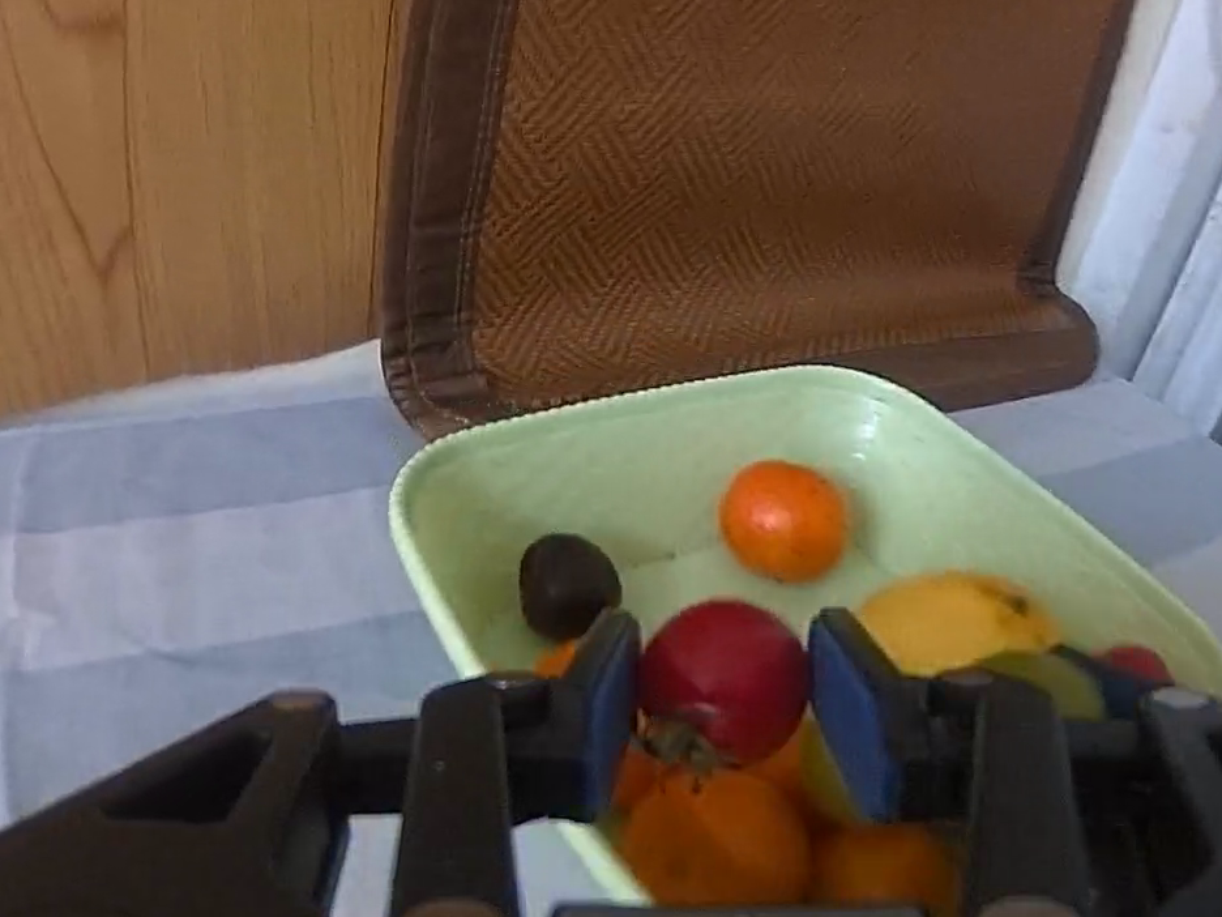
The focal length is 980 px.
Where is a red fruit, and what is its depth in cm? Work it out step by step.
Pixel: (723, 682)
Edges: (657, 632), (799, 720)
Size in the image = √((799 - 657)² + (720 - 632)²) = 167 px
Real size ≈ 2.5 cm
Depth = focal length · real size / size in the image = 980 · 2.5 / 167 = 14.7 cm
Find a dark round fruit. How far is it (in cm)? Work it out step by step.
Pixel: (569, 584)
Edges: (523, 616), (604, 552)
Size in the image = √((604 - 523)² + (616 - 552)²) = 103 px
Real size ≈ 2.7 cm
Depth = focal length · real size / size in the image = 980 · 2.7 / 103 = 25.7 cm
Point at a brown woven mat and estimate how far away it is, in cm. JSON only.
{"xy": [782, 33], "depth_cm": 35.9}
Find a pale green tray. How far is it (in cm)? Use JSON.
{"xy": [1056, 516], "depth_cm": 27.2}
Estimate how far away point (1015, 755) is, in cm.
8.4
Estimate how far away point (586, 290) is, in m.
0.384
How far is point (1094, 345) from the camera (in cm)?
51.8
